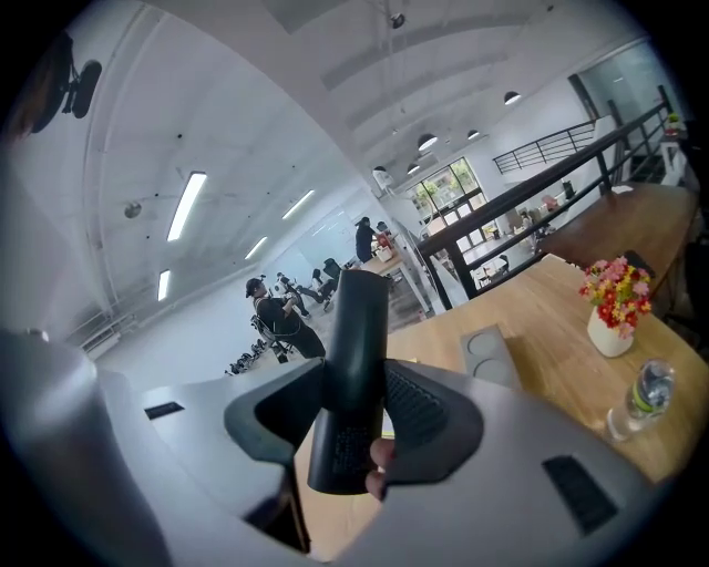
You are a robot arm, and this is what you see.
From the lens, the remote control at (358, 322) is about 0.4 feet away.
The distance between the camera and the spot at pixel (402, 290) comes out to 9.4 feet.
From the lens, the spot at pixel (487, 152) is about 13.6 feet away.
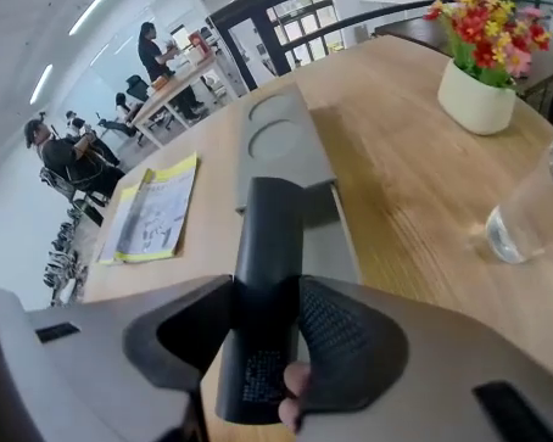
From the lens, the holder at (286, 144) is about 0.7 feet away.
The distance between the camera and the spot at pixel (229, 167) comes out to 1.2 feet.
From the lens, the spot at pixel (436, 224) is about 0.6 feet away.
